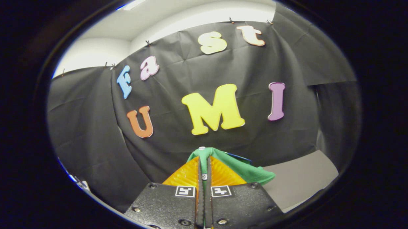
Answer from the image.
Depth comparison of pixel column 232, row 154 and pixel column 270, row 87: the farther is pixel column 232, row 154.
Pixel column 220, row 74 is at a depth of 25.8 inches.
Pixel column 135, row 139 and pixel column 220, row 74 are 39.1 inches apart.
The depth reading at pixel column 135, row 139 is 35.0 inches.
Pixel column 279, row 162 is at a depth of 26.3 inches.
